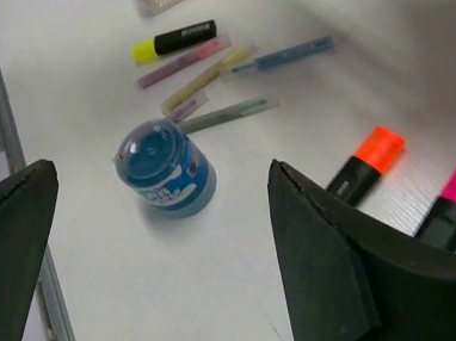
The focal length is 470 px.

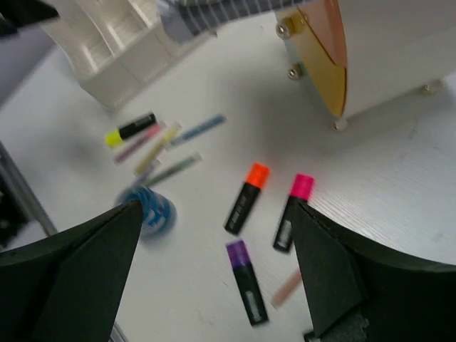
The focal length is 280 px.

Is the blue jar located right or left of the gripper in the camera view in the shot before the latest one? left
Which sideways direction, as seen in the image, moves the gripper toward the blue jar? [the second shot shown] left
